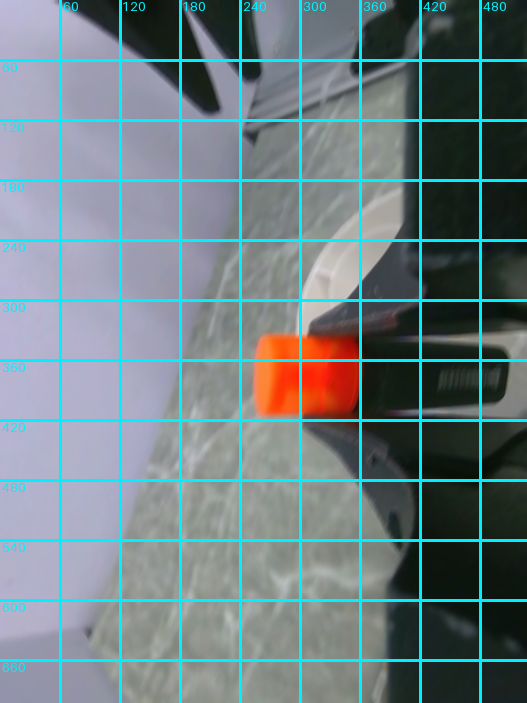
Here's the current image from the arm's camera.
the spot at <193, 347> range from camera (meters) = 0.551
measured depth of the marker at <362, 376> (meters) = 0.135
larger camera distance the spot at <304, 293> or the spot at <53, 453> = spot at <53, 453>
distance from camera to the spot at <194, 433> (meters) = 0.496
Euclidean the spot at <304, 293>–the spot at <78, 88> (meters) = 0.388
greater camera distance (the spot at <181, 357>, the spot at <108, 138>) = spot at <181, 357>
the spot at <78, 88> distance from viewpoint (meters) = 0.476
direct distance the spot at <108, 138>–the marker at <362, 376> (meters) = 0.498
